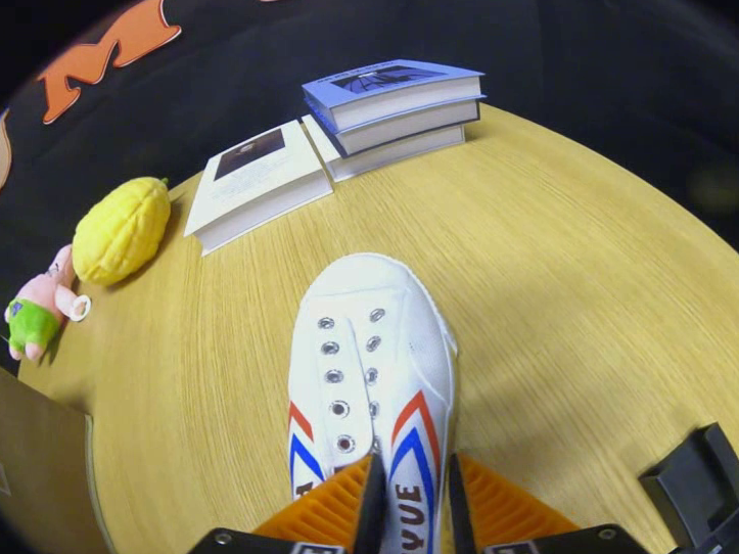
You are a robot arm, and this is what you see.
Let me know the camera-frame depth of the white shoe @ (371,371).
14.5 cm.
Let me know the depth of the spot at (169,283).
33.0 cm.
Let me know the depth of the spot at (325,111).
30.3 cm.
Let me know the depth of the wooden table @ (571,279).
19.5 cm.
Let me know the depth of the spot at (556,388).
15.0 cm.
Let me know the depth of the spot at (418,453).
11.3 cm.
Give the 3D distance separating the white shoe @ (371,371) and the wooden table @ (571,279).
15.1 cm.
